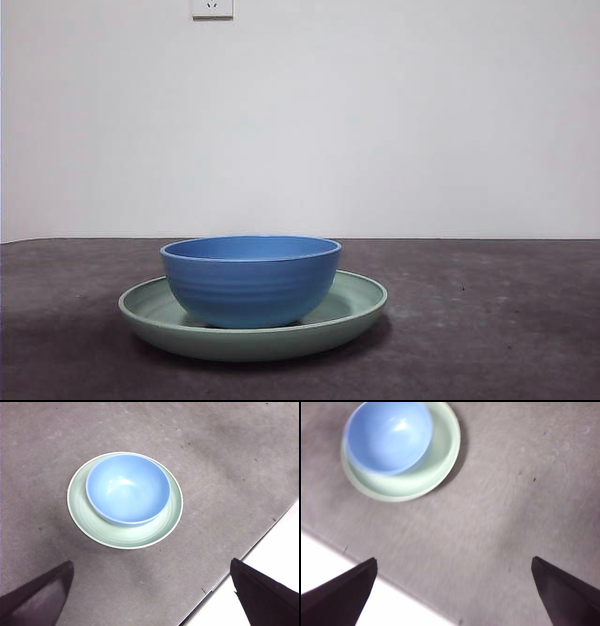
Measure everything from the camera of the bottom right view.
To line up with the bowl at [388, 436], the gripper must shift left.
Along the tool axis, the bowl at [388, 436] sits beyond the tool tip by 288 millimeters.
